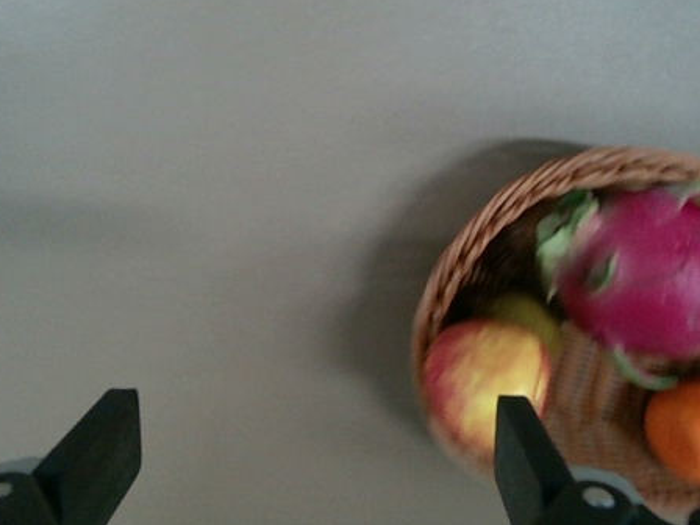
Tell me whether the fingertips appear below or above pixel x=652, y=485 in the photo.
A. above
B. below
A

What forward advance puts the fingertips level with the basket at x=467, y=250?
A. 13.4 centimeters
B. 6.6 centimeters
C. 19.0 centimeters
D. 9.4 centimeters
C

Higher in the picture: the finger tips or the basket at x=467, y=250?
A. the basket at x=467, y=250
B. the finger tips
A

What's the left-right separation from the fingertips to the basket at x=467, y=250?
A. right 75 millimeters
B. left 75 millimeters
A

